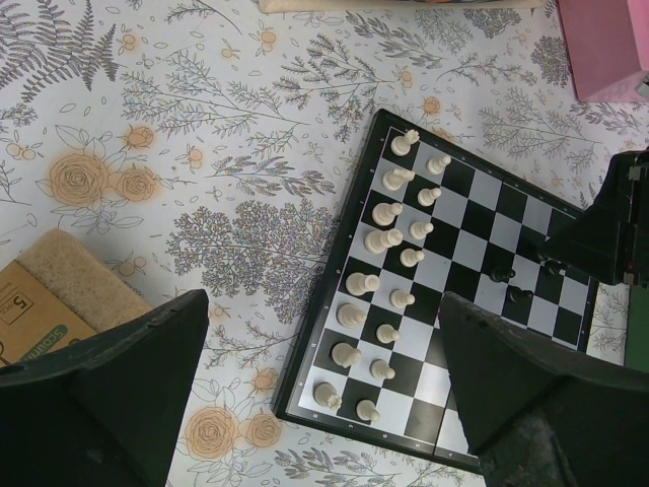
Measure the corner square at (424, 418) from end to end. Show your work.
Actual size ~ 3.1 cm
Edges: (419, 440), (429, 404)
Apparent size = sqrt((429 - 419)**2 + (440 - 404)**2) = 37 px
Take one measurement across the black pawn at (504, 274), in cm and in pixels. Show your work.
Actual size ~ 2.3 cm
Edges: (489, 274), (515, 274)
Apparent size = 515 - 489 = 26 px
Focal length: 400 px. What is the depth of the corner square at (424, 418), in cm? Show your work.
Depth = focal length * actual size / apparent size = 400 * 3.1 / 37 = 33.5 cm
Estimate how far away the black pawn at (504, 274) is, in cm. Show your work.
Depth = focal length * actual size / apparent size = 400 * 2.3 / 26 = 35.4 cm
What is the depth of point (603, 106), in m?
0.47
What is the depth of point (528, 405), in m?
0.08
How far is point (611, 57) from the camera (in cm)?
40.8
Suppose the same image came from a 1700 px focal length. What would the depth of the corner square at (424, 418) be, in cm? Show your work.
Depth = focal length * actual size / apparent size = 1700 * 3.1 / 37 = 142.4 cm
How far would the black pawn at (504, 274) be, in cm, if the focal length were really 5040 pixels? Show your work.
Depth = focal length * actual size / apparent size = 5040 * 2.3 / 26 = 445.8 cm
